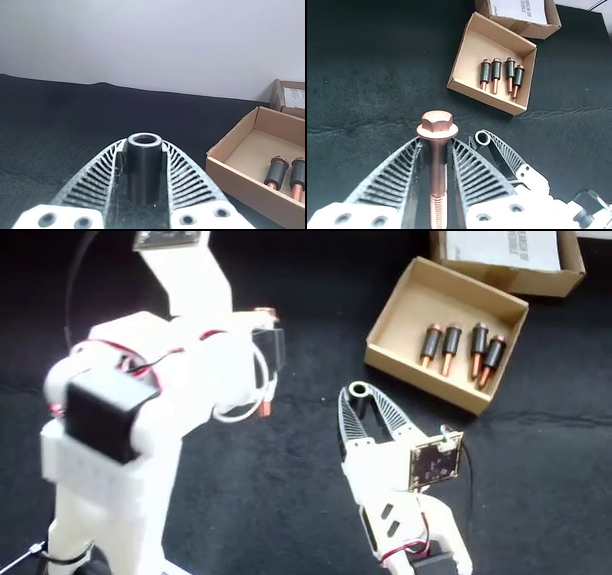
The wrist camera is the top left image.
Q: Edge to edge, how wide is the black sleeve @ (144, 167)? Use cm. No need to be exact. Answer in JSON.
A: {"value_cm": 2}
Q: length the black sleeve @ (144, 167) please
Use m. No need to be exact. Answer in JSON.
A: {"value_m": 0.04}
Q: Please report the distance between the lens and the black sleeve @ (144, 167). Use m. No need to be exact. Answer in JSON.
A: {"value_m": 0.12}
